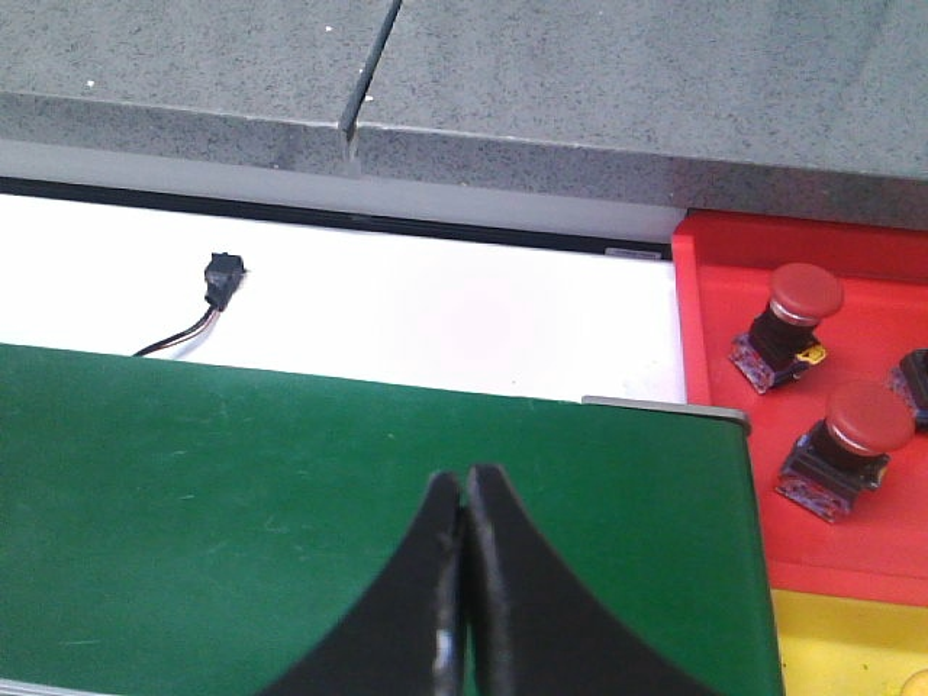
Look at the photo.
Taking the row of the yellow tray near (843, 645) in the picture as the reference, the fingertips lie above it.
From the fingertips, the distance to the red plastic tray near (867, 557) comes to 33.0 cm.
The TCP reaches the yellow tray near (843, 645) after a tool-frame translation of 17.5 cm to the right, 18.4 cm down and 16.7 cm forward.
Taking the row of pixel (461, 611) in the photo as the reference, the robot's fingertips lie above it.
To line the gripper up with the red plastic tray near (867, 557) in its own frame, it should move 20.1 cm to the right and 16.3 cm down.
